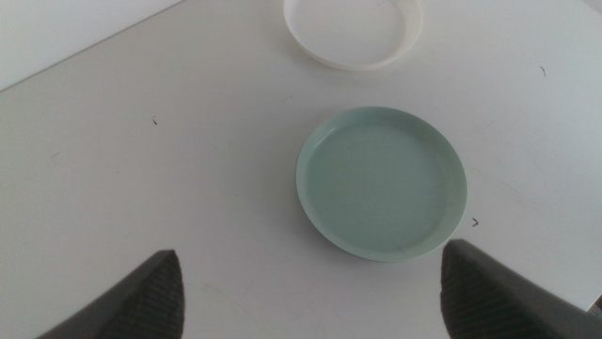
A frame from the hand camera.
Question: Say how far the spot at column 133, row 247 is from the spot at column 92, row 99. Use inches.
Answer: About 8.1 in, straight-line.

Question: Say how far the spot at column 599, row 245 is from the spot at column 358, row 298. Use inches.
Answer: About 10.7 in, straight-line.

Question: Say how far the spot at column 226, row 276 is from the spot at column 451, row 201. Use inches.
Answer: About 10.0 in, straight-line.

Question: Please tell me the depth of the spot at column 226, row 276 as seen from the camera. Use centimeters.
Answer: The spot at column 226, row 276 sits about 43.2 cm away.

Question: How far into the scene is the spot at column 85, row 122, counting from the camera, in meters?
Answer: 0.513 m or so.

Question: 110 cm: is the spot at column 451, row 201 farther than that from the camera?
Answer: no

